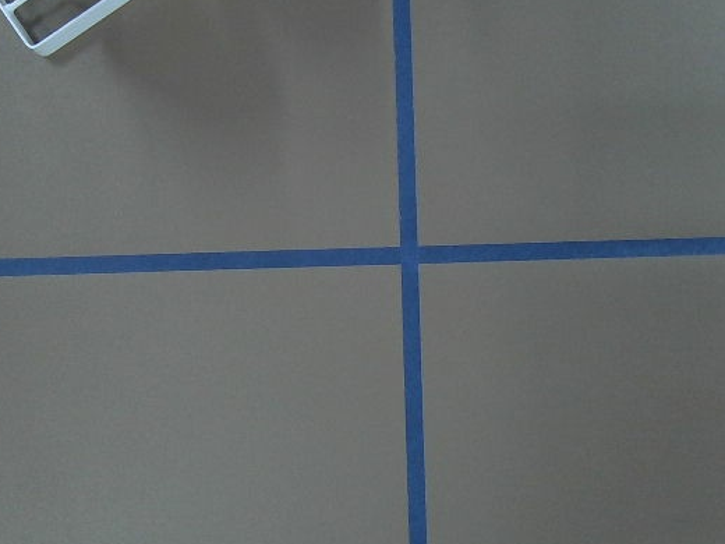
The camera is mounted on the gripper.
In this image, the depth of the spot at 16,505 is roughly 0.369 m.
The distance from the camera to the spot at 96,540 comes out to 0.369 m.
Measured point to point, the spot at 223,514 and the spot at 679,387 are 0.267 m apart.
The spot at 56,413 is at a depth of 0.369 m.
The spot at 679,387 is at a depth of 0.366 m.
The z-distance from the camera to the spot at 413,314 is 0.367 m.
The distance from the camera to the spot at 278,498 is 0.368 m.
